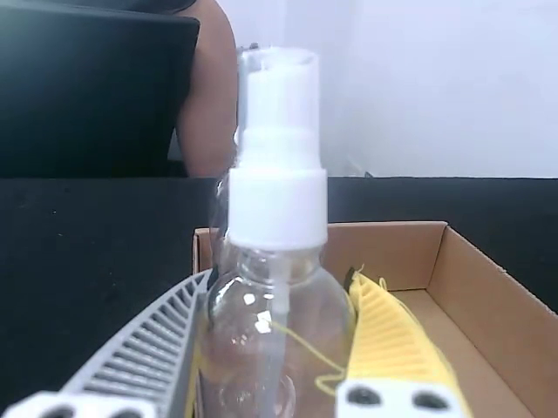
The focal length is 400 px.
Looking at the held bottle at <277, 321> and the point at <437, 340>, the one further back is the point at <437, 340>.
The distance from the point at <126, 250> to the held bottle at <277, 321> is 235 mm.
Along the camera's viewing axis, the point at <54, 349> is 210 mm out.
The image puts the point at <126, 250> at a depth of 303 mm.
